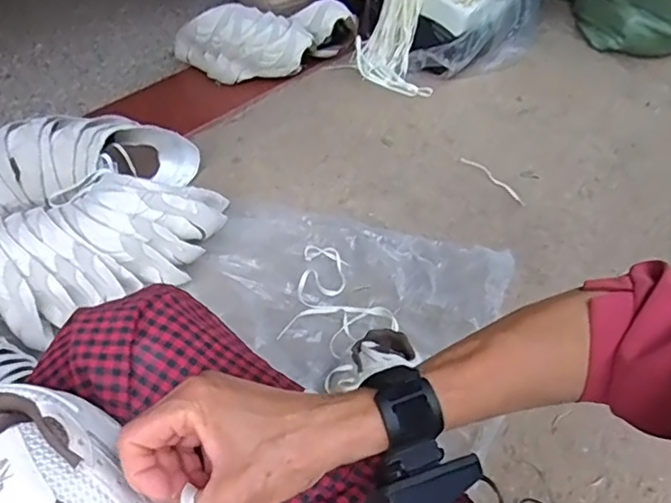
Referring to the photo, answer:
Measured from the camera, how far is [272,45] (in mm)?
1239

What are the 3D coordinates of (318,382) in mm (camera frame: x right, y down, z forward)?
(-26, 193, 850)

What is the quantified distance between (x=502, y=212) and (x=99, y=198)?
2.389 ft

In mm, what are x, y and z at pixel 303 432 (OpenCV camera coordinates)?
(-17, 97, 309)

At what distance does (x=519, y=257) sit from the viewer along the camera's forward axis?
109.8 centimetres

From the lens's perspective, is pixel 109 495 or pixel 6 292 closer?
pixel 109 495

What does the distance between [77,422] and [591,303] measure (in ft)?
1.023

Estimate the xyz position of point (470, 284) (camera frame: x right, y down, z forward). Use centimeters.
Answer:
(21.9, 5.6, 96.7)

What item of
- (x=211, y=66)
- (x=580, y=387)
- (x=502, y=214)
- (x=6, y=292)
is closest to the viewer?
(x=580, y=387)

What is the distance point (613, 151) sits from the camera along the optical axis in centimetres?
130.7

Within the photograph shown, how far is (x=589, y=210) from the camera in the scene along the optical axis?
1.169 meters

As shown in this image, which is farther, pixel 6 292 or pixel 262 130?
pixel 262 130

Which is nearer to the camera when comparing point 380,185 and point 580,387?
point 580,387

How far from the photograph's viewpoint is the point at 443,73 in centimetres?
136.1

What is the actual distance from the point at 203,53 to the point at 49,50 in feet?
1.346

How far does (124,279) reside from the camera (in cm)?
85.3

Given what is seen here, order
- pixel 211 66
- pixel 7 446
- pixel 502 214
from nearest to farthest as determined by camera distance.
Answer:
pixel 7 446 < pixel 502 214 < pixel 211 66

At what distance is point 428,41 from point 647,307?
110.9 cm

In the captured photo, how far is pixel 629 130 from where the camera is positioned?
1360mm

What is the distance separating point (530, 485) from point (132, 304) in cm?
64.4

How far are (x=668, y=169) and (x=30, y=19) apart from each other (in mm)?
1551

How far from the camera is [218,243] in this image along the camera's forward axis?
0.998 meters

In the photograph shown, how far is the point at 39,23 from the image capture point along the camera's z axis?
1485 millimetres
